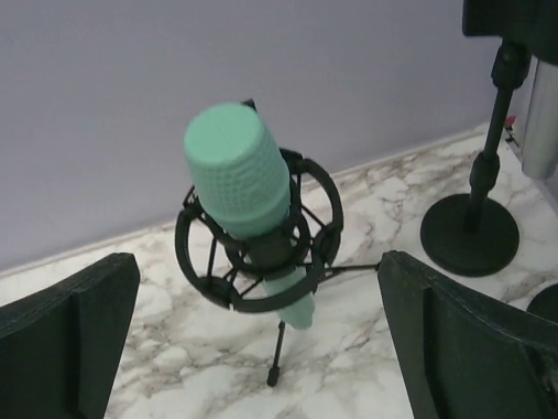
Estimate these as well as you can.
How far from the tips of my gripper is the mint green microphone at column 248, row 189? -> 1.8 inches
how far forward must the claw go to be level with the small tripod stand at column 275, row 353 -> 4.0 inches
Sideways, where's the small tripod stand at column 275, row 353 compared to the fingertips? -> right 0.3 inches
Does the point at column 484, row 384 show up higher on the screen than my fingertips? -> no
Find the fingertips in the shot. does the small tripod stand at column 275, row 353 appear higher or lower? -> lower
